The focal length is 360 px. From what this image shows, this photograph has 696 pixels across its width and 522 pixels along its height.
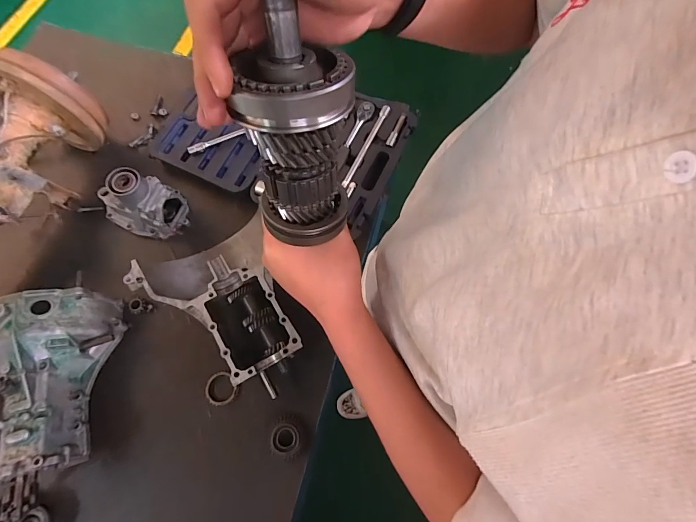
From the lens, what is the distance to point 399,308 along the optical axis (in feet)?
1.089

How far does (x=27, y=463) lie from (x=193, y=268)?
0.404m

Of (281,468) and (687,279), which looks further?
(281,468)

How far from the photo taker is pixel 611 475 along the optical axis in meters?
0.141

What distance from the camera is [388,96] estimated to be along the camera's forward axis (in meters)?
0.914

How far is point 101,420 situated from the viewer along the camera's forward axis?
703 mm

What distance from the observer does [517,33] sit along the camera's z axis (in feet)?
1.190

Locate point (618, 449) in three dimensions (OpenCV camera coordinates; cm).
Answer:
(10.4, 7.3, 13.9)

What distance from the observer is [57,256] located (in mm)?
836

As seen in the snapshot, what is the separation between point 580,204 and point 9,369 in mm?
867

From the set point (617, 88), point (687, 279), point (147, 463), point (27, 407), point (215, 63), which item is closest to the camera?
point (687, 279)

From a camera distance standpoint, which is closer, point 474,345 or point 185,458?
point 474,345

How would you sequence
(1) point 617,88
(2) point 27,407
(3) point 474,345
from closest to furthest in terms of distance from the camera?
(1) point 617,88 → (3) point 474,345 → (2) point 27,407

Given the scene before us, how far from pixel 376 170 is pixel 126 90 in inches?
27.43

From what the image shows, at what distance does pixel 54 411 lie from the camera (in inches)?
24.86

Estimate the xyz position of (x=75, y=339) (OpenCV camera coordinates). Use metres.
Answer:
(-0.506, 0.146, 0.671)

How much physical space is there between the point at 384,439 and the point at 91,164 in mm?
957

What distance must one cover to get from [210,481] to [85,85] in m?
0.972

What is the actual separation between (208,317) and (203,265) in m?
0.166

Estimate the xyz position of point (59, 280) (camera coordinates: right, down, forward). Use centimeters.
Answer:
(-66.6, 4.6, 83.3)

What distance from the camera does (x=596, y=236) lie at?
0.554 ft

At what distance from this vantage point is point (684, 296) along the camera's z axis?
13.6 cm

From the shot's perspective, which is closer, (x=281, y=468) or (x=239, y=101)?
(x=239, y=101)
